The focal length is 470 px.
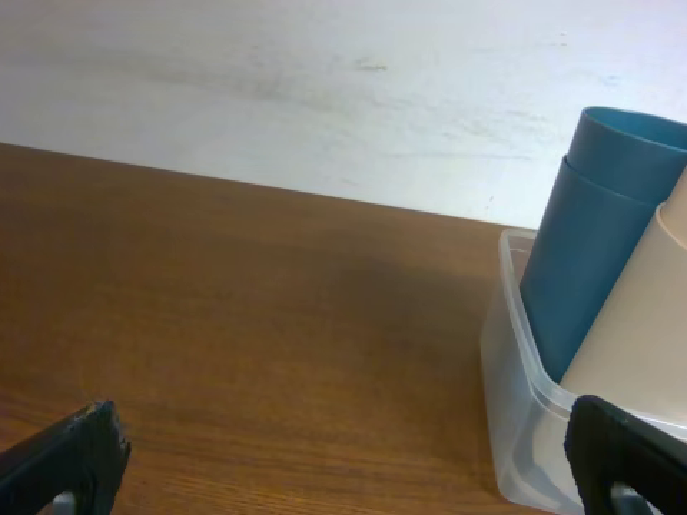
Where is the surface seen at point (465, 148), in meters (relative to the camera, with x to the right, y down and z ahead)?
(0.156, -0.139, 0.589)

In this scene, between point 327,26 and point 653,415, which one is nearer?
point 653,415

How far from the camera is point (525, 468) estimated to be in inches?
9.85

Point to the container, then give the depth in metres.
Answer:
[514, 386], 0.266 metres

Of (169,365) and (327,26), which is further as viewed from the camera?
(327,26)

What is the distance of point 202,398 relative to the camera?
30.9 centimetres

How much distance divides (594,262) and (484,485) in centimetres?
14.8

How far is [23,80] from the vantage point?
61.3 centimetres

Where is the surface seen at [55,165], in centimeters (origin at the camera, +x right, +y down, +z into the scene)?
(-37.5, -12.0, 60.7)

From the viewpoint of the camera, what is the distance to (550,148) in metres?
0.576

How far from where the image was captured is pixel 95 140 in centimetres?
64.2

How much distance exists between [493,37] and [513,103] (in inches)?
3.15

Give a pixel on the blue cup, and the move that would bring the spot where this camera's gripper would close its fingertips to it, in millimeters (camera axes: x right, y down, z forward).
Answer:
[593,231], offset (135, -48, 154)

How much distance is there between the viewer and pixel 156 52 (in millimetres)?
576

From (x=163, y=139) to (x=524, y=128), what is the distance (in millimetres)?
469

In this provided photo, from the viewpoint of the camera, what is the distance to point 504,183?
60.6 centimetres

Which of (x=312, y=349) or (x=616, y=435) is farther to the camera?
(x=312, y=349)

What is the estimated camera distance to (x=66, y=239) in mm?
455

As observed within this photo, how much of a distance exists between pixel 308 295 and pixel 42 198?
0.336 m
